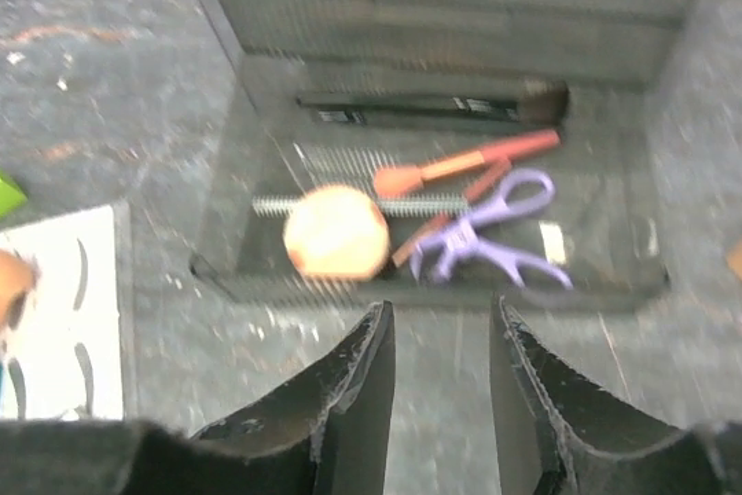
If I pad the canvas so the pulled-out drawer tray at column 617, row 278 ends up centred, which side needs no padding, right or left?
Left
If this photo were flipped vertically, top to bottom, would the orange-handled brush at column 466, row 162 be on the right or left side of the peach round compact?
Right
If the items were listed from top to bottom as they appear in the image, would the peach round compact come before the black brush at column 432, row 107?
No
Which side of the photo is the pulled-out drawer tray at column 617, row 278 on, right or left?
Right
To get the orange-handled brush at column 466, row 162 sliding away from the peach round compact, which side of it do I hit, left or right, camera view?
Left
